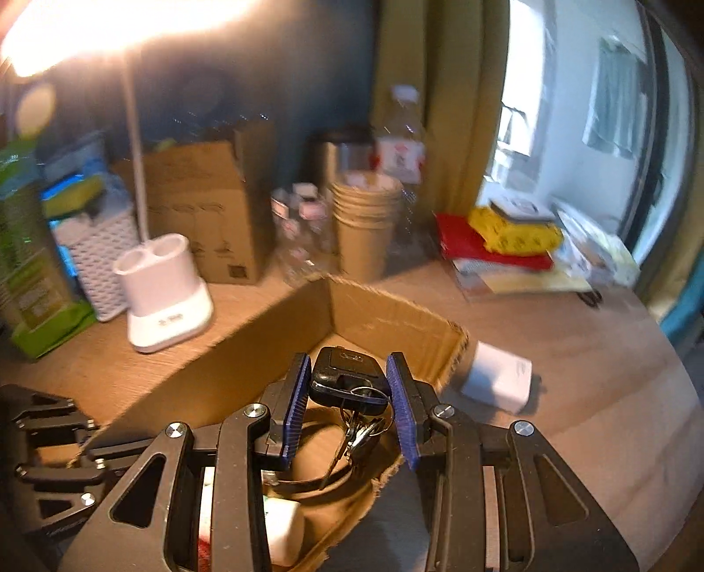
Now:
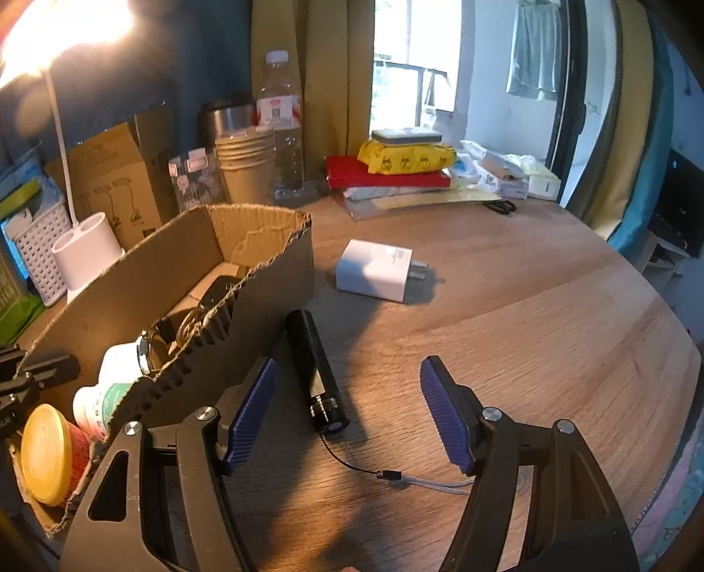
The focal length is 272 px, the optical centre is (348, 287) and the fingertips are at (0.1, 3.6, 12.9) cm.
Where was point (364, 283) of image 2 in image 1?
[489, 395]
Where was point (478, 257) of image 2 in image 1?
[573, 362]
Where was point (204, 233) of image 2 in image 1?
[321, 305]
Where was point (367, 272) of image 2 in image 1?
[495, 387]
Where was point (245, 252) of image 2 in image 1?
[369, 337]
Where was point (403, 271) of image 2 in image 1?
[525, 389]
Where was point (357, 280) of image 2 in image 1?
[484, 392]
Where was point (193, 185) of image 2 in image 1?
[305, 234]
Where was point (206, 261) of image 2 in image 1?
[316, 331]
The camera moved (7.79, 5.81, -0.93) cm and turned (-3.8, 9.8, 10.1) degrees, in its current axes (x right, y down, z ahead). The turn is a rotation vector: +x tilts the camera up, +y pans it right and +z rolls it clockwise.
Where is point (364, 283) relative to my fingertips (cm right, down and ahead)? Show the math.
Same point in image 1: (489, 395)
Lens distortion: too large to triangulate
Estimated depth ≈ 21.4 cm
Right of the camera = (x − centre x) × depth ÷ focal length = (364 − 348) × 21.4 ÷ 272 = 1.3 cm
Down from the camera = (y − centre y) × depth ÷ focal length = (283 − 287) × 21.4 ÷ 272 = -0.3 cm
From the fingertips = (right, down, depth) − fingertips = (1.3, -0.3, 21.4) − (0.1, 3.6, 12.9) = (1.2, -3.9, 8.5) cm
Between the fingers? no
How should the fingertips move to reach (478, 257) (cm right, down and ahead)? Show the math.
Same point in image 1: (573, 362)
Lens distortion: too large to triangulate
Estimated depth ≈ 26.8 cm
Right of the camera ≈ 14.1 cm
Down from the camera ≈ -3.3 cm
From the fingertips = (right, down, depth) − fingertips = (14.1, -3.3, 26.8) − (0.1, 3.6, 12.9) = (14.0, -6.9, 13.9) cm
Between the fingers? no
